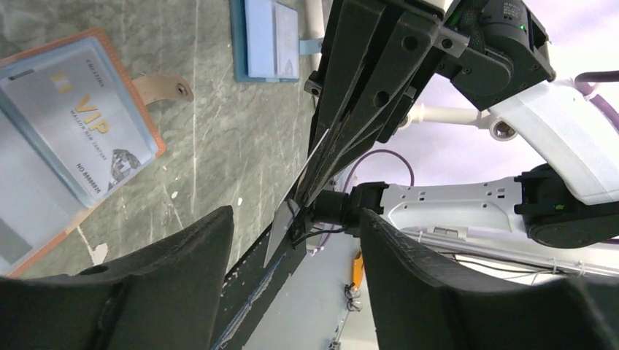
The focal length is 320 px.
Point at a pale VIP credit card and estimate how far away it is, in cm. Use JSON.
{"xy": [63, 94], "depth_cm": 19.2}
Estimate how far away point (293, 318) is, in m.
0.586
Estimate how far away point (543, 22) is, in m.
0.564
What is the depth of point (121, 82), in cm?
23.0
